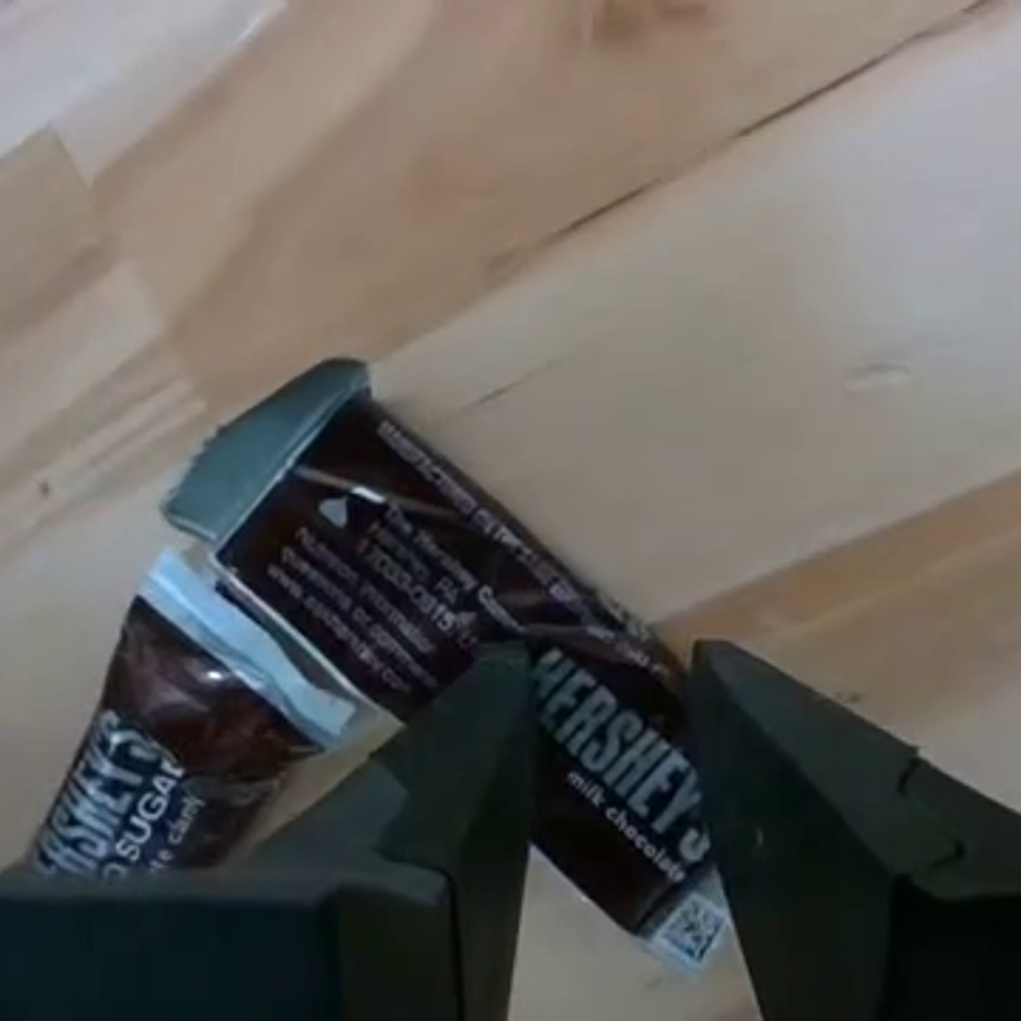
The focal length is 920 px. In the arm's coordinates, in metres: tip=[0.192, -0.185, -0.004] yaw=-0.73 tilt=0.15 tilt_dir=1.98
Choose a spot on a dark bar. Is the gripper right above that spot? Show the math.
Dark bar: at (469, 625)
Spot straight below the gripper: (617, 679)
Gap right in the picture ≈ -0.017 m
Gap up in the picture ≈ 0.008 m
Picture right, in the arm's axes = (cos(yaw), sin(yaw)) = (cos(-0.73), sin(-0.73)) = (0.745, -0.667)
Picture up, in the arm's axes = (-sin(yaw), cos(yaw)) = (0.667, 0.745)
Move = gap right × picture right + gap up × picture up = -0.017 × (0.745, -0.667) + 0.008 × (0.667, 0.745) = (-0.007, 0.017) m
New position = tip + move = (0.192, -0.185) + (-0.007, 0.017) = (0.185, -0.168) m
Distance to move = √((-0.007)² + 0.017²) = 0.018 m
Lined up (within 0.02 m)? 0.018 < 0.02, so yes
